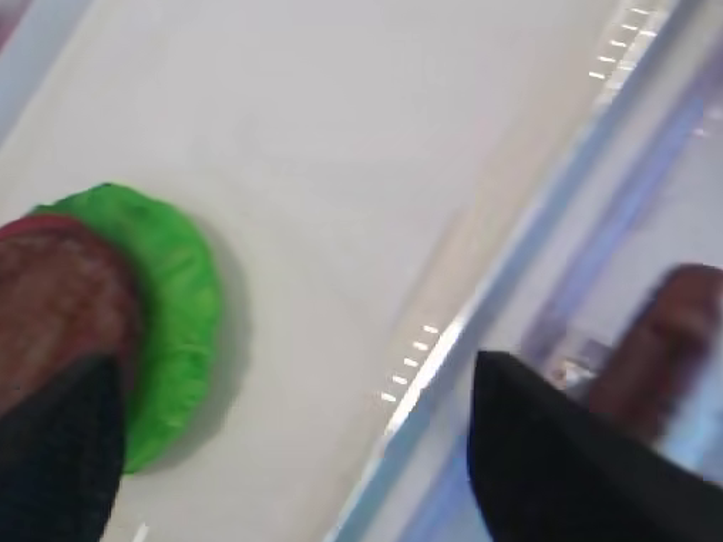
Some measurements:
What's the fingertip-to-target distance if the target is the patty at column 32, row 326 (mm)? It measures 179 millimetres.
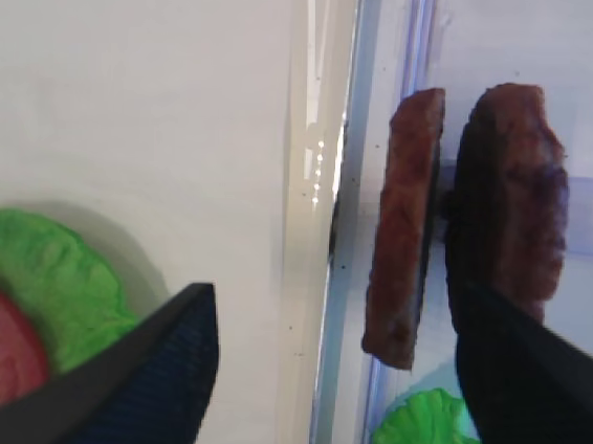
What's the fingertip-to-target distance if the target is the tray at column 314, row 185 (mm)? It measures 104 millimetres.
